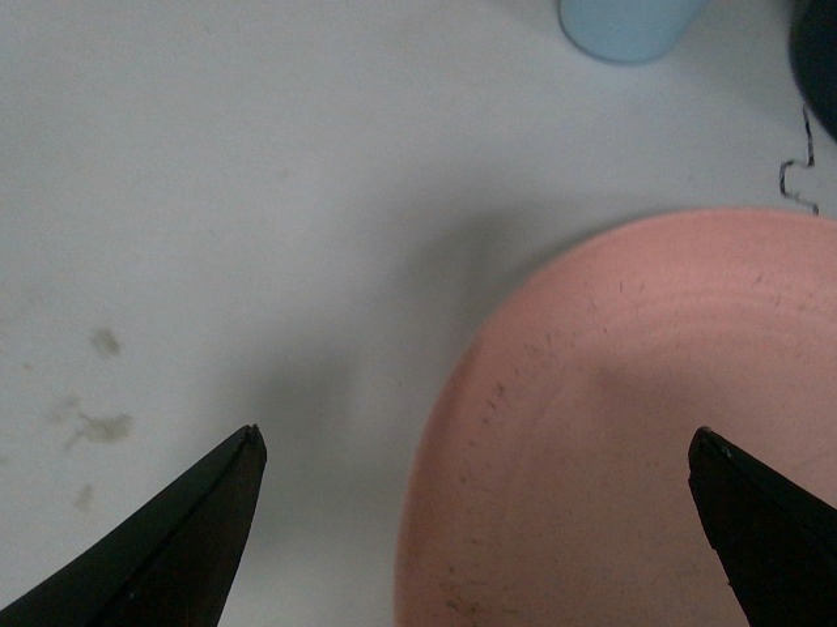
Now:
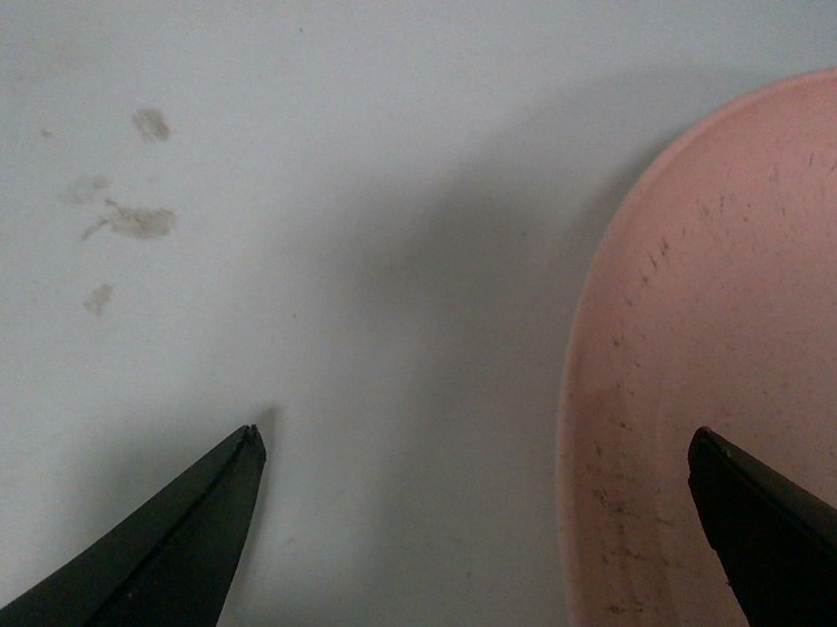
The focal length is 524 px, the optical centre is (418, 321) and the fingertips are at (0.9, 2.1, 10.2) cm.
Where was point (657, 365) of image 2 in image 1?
[502, 485]
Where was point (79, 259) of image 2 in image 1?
[65, 468]
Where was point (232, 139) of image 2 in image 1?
[168, 344]
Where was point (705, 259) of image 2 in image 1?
[539, 389]
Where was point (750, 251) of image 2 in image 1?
[577, 371]
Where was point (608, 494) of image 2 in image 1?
[462, 599]
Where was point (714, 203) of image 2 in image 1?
[541, 340]
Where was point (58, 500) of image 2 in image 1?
out of view
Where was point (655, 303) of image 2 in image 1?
[496, 439]
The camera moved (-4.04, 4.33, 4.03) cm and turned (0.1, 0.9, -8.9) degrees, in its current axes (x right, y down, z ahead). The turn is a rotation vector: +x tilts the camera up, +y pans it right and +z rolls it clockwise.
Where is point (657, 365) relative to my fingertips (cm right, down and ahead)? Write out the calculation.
In image 1: (502, 485)
Lens distortion: small
Without the rotation = (502, 485) rotated by (-0.1, -0.9, 8.9) degrees = (467, 496)
Disparity in x = 467 - 657 = -190 px
Pixels from centre = 467 - 418 = 49 px
Depth = (focal length * move right - pixels from centre * move ahead) / disparity = (524 * (-4.04) - 49 * 4.03) / (-190) = (-2116.96 - 197.47) / (-190) = -2314.43 / (-190) = 12.2 cm
Right of the camera = (x - centre x) * depth / focal length = (657 - 418) * 12.2 / 524 = 5.6 cm
Down from the camera = (y - centre y) * depth / focal length = (365 - 321) * 12.2 / 524 = 1.0 cm
Offset = (right, down, depth) - fingertips = (5.6, 1.0, 12.2) - (0.9, 2.1, 10.2) = (4.7, -1.1, 2.0) cm
Is that point where the fingertips would close? no
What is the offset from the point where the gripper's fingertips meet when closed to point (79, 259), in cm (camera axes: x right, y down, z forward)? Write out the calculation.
In image 1: (65, 468)
Lens distortion: small
Without the rotation = (65, 468) rotated by (-0.1, -0.9, 8.9) degrees = (34, 413)
Disparity in y = 413 - 259 = 154 px
Pixels from centre = 413 - 321 = 92 px
Depth = (focal length * move down - pixels from centre * move ahead) / disparity = (524 * 4.33 - 92 * 4.03) / 154 = (2268.92 - 370.76) / 154 = 1898.16 / 154 = 12.3 cm
Right of the camera = (x - centre x) * depth / focal length = (79 - 418) * 12.3 / 524 = -8.0 cm
Down from the camera = (y - centre y) * depth / focal length = (259 - 321) * 12.3 / 524 = -1.5 cm
Offset = (right, down, depth) - fingertips = (-8.0, -1.5, 12.3) - (0.9, 2.1, 10.2) = (-8.9, -3.6, 2.1) cm
Is that point where the fingertips would close? no
